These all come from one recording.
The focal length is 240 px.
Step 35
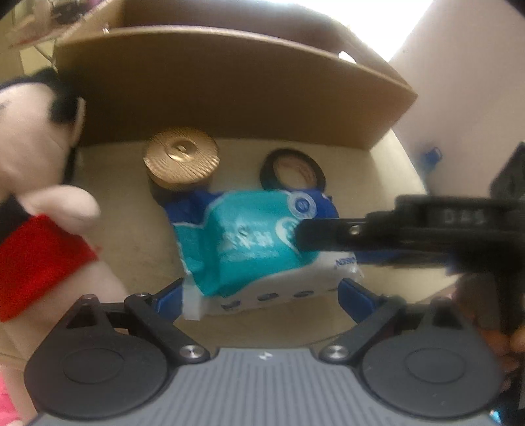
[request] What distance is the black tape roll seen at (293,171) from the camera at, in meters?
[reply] around 0.257 m
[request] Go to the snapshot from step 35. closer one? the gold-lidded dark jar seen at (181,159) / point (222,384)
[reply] point (222,384)
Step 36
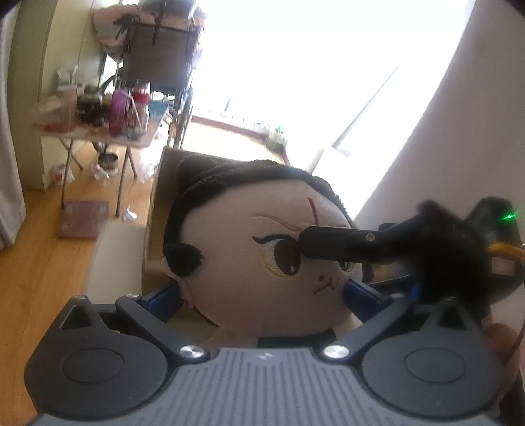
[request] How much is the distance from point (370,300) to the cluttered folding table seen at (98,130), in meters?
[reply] around 0.958 m
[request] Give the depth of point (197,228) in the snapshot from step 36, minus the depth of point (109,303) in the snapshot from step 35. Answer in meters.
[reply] 0.041 m
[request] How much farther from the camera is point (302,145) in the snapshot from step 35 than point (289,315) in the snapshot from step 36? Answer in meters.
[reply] 0.165 m
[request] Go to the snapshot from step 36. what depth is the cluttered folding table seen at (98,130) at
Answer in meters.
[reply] around 0.699 m
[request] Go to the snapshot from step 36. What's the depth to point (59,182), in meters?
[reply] around 0.982 m
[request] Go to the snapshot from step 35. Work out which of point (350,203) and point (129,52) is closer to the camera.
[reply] point (129,52)
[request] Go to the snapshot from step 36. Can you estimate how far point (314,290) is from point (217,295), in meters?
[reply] around 0.052 m
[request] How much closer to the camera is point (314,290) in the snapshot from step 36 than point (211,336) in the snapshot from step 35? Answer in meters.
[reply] 0.040 m
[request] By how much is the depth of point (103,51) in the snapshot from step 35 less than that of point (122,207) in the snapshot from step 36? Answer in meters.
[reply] 0.975 m
